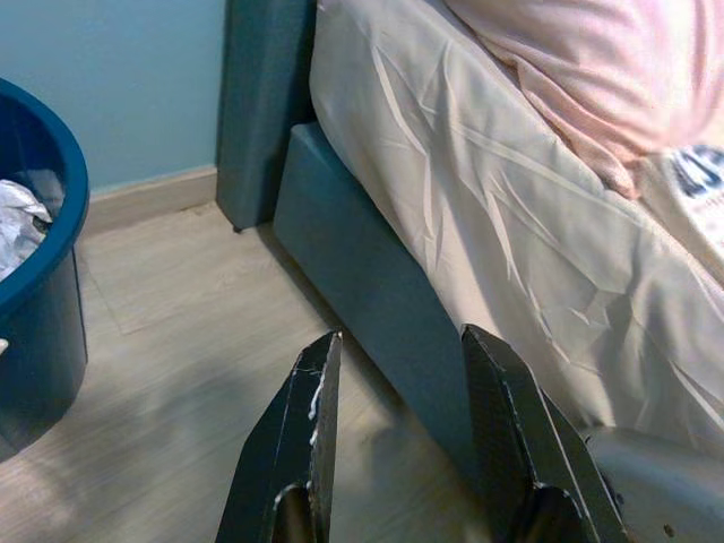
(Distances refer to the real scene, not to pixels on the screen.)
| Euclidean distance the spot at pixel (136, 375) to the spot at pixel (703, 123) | 0.63 m |
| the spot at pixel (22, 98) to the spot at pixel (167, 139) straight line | 0.26 m |
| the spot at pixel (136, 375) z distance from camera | 0.56 m |
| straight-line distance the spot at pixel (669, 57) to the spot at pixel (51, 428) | 0.67 m |
